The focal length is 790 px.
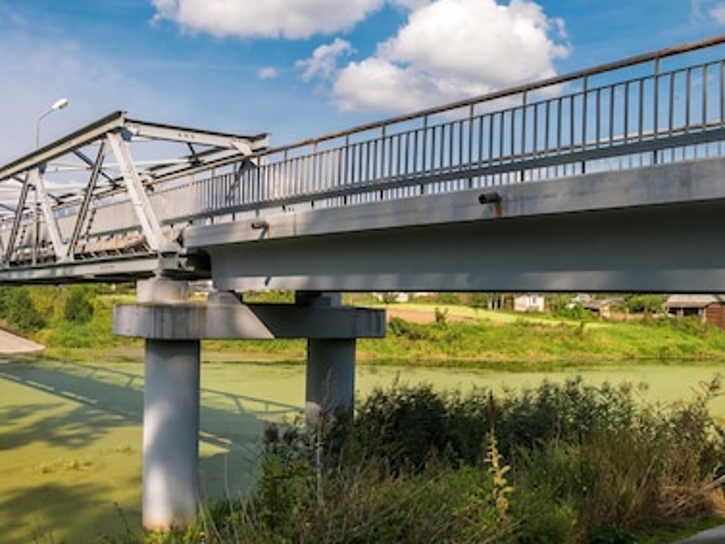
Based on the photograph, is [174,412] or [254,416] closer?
[174,412]

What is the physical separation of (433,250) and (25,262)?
643 inches

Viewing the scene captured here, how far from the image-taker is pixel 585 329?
5226cm

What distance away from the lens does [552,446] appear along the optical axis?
30.5 ft

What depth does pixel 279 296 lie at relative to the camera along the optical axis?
4223cm

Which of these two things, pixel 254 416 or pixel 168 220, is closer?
pixel 168 220

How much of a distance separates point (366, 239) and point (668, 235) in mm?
4269

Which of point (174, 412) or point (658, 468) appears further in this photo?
point (174, 412)

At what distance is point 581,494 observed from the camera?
8090 millimetres

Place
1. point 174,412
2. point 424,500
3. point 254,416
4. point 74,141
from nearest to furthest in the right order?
point 424,500
point 174,412
point 74,141
point 254,416

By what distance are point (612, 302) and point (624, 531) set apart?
215 feet

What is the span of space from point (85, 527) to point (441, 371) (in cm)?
2639

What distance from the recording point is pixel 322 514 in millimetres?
5667

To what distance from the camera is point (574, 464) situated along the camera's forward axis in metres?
8.41

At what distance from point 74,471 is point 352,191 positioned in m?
9.04

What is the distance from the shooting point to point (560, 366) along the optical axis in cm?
4192

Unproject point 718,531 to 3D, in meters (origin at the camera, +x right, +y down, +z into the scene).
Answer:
(3.39, 2.49, 7.71)

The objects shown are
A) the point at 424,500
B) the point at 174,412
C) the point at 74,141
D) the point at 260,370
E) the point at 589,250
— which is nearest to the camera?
the point at 424,500

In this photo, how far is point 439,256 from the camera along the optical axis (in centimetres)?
959

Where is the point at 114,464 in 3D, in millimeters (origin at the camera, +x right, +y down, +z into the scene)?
(-5189, 4022, 15968)

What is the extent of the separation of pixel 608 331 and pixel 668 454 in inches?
1812

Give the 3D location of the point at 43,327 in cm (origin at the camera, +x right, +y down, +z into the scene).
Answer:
(-2229, 388, 5329)

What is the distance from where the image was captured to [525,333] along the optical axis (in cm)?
5049
